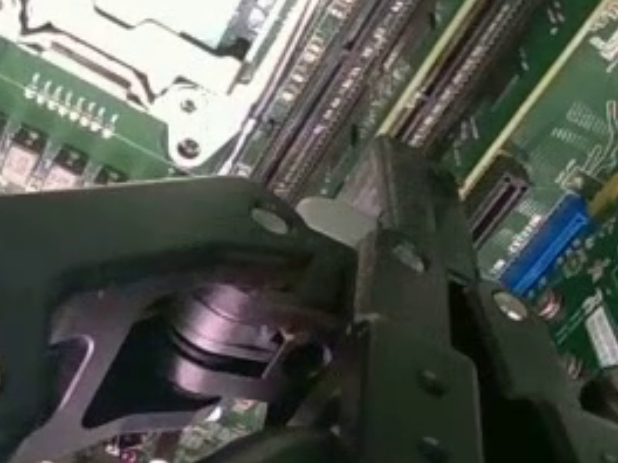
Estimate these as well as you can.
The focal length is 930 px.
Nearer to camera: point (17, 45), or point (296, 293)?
point (296, 293)
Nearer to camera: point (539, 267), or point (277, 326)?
point (277, 326)
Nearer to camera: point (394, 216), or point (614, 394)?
point (614, 394)
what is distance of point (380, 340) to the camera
about 10.0cm
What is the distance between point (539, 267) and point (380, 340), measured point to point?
about 12.9cm
